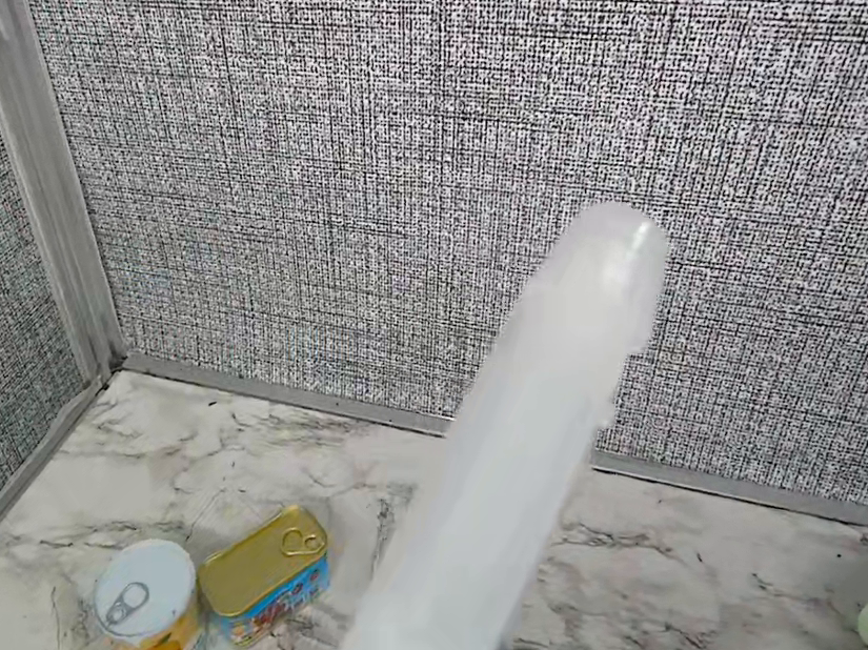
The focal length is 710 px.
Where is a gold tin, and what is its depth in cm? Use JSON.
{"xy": [264, 575], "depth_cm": 54.0}
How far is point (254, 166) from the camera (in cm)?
64.8
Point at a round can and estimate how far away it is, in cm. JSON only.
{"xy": [145, 597], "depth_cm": 51.6}
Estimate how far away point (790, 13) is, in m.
0.45
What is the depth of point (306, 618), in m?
0.56
